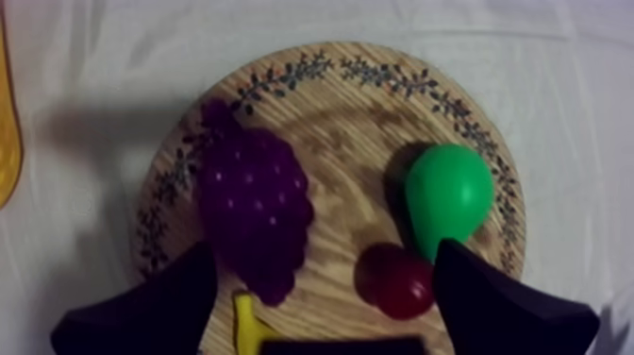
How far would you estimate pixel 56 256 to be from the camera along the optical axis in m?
0.221

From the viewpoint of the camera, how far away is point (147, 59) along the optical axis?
24.0cm

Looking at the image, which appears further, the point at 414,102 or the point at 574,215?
the point at 574,215

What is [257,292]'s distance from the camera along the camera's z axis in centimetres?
23.4

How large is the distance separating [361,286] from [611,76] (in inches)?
17.29

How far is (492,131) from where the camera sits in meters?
0.289

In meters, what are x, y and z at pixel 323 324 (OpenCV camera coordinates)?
(0.005, 0.110, 0.266)

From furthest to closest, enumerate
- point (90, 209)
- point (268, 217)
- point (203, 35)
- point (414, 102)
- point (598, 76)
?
point (598, 76), point (414, 102), point (203, 35), point (90, 209), point (268, 217)

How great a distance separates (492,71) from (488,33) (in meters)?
0.040

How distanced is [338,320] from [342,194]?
0.099m

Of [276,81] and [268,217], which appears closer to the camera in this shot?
[268,217]

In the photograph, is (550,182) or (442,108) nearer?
(442,108)

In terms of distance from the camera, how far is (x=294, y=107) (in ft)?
0.847

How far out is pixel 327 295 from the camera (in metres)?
0.267

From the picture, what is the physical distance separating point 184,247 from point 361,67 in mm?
184

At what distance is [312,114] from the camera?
26.3 cm

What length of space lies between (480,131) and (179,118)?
0.241 meters

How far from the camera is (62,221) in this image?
0.224m

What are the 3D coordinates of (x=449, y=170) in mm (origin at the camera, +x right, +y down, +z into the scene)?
(88, -7, 231)

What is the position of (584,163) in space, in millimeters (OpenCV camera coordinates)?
(309, -19, 338)

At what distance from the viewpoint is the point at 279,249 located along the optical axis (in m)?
0.217

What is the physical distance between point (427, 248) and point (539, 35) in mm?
279

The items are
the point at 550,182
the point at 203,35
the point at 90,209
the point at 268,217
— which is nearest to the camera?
the point at 268,217
